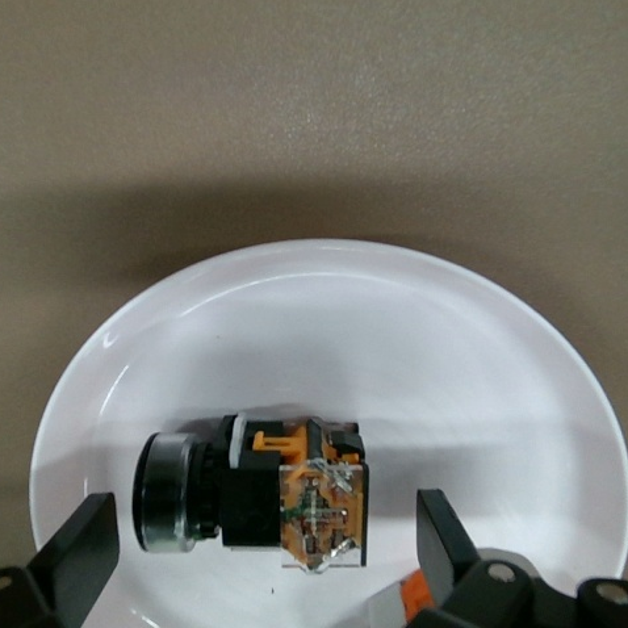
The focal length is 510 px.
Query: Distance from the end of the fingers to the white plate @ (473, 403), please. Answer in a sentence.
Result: The white plate @ (473, 403) is 7.3 cm away.
